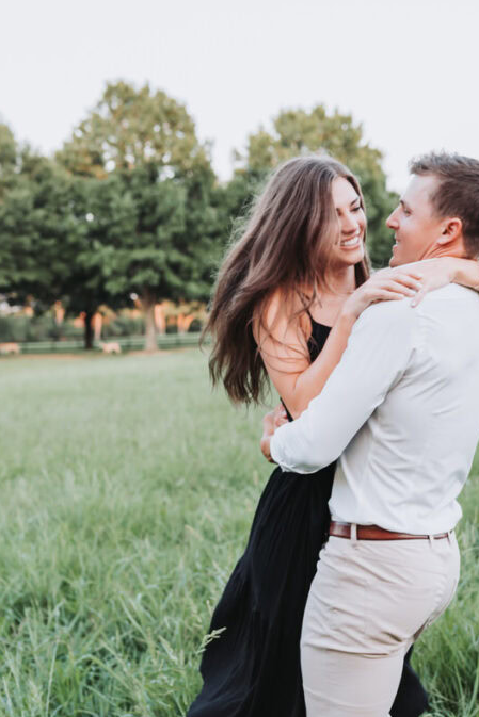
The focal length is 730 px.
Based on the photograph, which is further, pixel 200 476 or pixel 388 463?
pixel 200 476

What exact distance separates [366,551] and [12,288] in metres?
38.9

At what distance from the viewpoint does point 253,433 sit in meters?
7.16

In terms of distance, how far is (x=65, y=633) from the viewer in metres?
3.15

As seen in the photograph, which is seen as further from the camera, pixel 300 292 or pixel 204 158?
pixel 204 158

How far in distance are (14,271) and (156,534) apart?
34.1 meters

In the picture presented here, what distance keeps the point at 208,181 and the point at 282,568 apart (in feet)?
123

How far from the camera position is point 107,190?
35931mm

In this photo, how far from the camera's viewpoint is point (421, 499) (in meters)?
1.59

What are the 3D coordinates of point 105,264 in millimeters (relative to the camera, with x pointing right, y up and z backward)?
(-6418, 4520, -34856)

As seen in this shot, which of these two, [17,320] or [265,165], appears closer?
[265,165]

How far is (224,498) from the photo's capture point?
16.0 ft

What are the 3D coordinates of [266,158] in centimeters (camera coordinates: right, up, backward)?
(157, 1185, -4219)

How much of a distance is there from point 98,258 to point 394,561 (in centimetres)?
3472

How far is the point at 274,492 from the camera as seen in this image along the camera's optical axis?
6.25 ft

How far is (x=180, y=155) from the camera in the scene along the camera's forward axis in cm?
3822

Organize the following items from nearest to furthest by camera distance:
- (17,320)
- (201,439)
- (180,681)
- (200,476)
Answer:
(180,681) → (200,476) → (201,439) → (17,320)

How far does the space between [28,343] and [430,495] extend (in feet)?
167

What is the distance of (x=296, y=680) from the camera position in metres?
1.84

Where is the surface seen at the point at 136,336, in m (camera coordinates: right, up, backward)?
(-7.49, 1.67, -53.06)

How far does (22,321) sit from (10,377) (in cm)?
3303

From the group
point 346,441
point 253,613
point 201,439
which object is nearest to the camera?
point 346,441

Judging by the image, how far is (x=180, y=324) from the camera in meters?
57.1
